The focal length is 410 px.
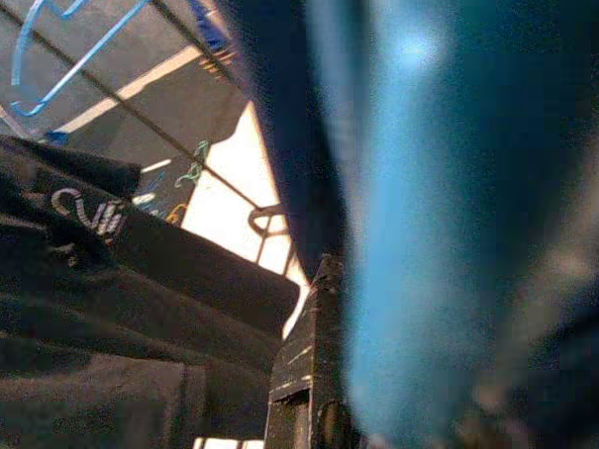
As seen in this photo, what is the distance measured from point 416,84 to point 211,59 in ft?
2.205

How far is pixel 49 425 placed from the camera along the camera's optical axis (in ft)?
1.086

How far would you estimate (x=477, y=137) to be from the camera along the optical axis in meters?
0.064

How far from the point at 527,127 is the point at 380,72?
0.079 ft

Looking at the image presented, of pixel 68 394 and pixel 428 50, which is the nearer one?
pixel 428 50

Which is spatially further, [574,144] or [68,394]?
[68,394]

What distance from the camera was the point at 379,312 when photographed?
7.4 centimetres

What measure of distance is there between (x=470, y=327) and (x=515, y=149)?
0.107 feet

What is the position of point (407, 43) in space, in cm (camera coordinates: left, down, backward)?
(-1.6, -2.8, -6.1)

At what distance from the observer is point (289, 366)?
8.1 cm

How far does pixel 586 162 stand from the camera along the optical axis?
0.208 feet

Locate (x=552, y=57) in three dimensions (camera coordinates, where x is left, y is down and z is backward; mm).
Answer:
(-37, -24, -57)

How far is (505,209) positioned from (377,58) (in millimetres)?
33

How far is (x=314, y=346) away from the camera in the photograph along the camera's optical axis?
0.247 feet

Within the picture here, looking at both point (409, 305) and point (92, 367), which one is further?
point (92, 367)

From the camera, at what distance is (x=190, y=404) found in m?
0.394

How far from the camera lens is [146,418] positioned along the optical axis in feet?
1.201

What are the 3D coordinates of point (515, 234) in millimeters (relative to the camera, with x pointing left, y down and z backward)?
(-38, 2, -69)

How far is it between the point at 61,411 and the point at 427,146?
0.388 meters

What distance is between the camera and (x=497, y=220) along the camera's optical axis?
68 millimetres
